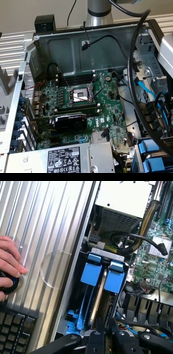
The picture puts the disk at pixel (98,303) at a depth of 18.9 cm.
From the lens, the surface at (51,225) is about 35.4 cm away.
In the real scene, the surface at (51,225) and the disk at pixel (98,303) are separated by 24.5 cm, point to point.
